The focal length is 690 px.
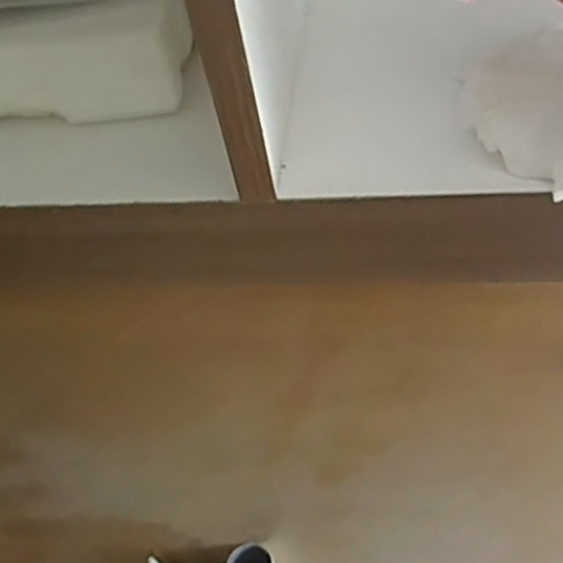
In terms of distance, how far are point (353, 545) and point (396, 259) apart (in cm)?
71.1

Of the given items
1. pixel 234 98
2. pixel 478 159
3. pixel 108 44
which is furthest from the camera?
pixel 108 44

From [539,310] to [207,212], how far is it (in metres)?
0.32

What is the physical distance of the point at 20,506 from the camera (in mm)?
1033

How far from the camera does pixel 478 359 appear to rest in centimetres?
65.3

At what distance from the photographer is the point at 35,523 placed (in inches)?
43.08

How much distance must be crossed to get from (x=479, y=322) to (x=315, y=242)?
0.769 feet

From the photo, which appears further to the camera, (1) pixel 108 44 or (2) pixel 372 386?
(2) pixel 372 386

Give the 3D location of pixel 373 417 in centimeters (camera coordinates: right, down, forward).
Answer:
(10.6, 15.4, 77.0)

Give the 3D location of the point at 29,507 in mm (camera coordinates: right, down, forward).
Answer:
(-356, 324, 1032)

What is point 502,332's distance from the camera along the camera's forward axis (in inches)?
24.10

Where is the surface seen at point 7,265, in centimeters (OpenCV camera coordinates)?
(-18.2, -1.1, 48.4)

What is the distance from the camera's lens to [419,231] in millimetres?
415

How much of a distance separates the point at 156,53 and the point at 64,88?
0.07 m

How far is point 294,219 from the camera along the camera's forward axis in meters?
0.41

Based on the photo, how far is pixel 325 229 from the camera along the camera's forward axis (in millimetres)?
420

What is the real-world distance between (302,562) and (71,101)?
0.90 meters

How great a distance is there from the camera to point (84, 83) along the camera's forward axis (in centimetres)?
45.4

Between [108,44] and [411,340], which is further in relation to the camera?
[411,340]

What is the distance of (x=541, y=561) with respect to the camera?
1069mm

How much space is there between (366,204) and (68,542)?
0.96 meters

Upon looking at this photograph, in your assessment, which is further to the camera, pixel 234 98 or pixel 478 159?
pixel 478 159

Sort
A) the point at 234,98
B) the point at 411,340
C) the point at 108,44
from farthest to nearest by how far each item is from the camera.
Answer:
the point at 411,340
the point at 108,44
the point at 234,98
